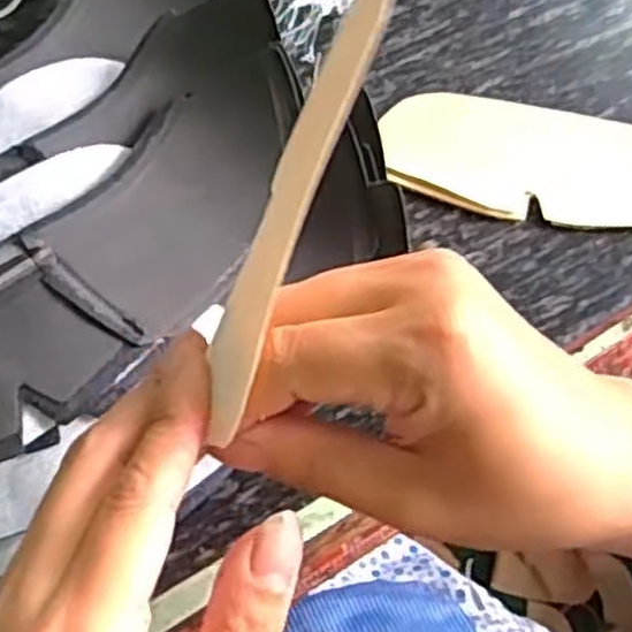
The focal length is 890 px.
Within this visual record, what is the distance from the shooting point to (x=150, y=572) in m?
0.225

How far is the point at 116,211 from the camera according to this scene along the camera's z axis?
1.211 feet

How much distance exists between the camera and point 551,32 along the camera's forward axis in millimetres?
465

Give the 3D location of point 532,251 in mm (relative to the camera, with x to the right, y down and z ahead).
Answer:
(102, -33, 425)

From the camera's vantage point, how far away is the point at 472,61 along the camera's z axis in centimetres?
45.6

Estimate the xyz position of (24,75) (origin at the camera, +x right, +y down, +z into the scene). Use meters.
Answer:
(-0.137, -0.114, 0.401)

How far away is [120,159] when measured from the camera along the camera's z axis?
1.268ft

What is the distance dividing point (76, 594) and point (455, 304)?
11.3 centimetres

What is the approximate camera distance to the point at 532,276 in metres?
0.423

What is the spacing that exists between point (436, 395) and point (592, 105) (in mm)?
289

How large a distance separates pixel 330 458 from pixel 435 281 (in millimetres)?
56

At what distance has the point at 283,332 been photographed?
9.20 inches

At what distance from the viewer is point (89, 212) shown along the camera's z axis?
1.206 ft

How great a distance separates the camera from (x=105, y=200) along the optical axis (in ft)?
1.219

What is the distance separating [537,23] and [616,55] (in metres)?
0.045

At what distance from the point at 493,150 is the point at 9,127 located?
9.10 inches

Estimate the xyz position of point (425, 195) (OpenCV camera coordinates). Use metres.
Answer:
(0.052, -0.060, 0.427)
